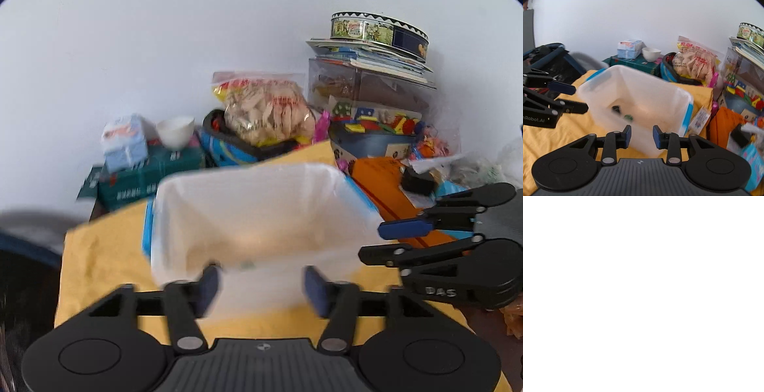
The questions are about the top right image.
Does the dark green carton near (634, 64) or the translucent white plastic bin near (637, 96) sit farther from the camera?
dark green carton
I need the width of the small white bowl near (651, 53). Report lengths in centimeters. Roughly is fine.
10
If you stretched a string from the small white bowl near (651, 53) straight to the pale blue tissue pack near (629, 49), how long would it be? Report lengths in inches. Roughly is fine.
5
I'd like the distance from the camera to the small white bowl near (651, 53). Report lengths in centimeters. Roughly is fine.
54
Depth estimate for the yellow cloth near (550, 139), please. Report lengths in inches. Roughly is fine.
10
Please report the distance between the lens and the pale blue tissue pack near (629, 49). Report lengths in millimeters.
543
